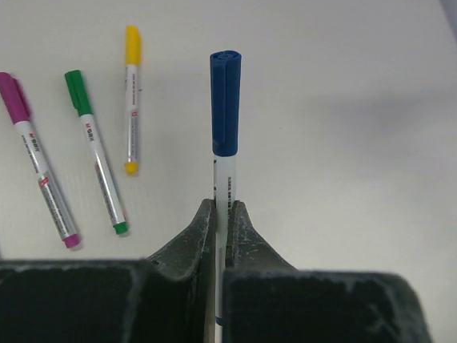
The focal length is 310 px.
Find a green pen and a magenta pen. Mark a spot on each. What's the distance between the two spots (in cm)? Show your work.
Green pen: pixel (99, 166), depth ~ 24.5 cm
Magenta pen: pixel (41, 174), depth ~ 22.4 cm
Difference in the image plane ~ 3.4 cm
Depth difference = 24.5 - 22.4 = 2.1 cm
Total distance = sqrt(difference in the image plane**2 + depth difference**2) = sqrt(3.4**2 + 2.1**2) = 4.0 cm
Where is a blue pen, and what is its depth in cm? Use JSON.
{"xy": [222, 184], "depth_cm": 13.7}
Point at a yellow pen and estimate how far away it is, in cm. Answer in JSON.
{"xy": [130, 114], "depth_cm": 26.9}
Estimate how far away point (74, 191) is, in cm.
23.8
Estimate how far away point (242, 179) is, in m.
0.304
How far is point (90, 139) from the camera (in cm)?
24.7
